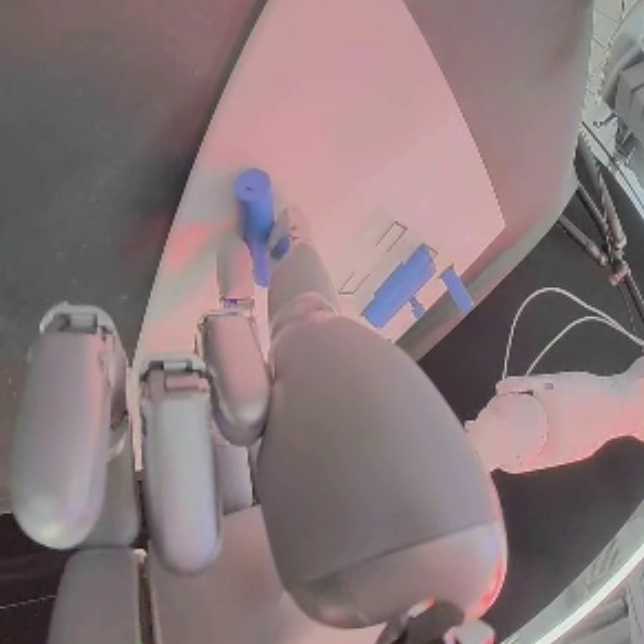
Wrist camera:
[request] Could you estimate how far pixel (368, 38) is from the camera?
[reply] 3.5 in.
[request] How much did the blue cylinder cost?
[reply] Can't tell from the photo.
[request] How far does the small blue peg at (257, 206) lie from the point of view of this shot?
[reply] 4.2 in.
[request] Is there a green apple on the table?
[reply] No, there is no green apple on the table.
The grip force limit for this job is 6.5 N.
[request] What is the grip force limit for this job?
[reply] The grip force limit is 6.5 N.
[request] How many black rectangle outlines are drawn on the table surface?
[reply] Two outlines.
